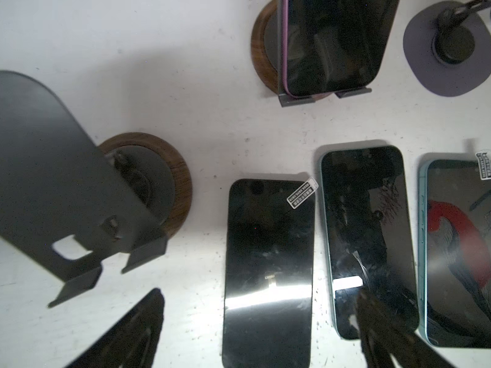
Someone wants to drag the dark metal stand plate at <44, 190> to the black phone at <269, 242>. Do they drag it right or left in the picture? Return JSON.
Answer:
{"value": "right"}
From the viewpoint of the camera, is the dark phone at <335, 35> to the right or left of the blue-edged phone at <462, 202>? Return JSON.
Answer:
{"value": "left"}
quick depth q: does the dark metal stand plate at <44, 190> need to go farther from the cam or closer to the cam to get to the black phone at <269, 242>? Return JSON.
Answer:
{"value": "farther"}
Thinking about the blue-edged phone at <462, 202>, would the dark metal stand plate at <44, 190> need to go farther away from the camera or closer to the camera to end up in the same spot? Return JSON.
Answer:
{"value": "farther"}
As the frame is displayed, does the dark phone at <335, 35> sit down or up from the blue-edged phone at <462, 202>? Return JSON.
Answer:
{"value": "up"}
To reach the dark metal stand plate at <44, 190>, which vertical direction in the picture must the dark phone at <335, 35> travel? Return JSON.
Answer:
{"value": "down"}
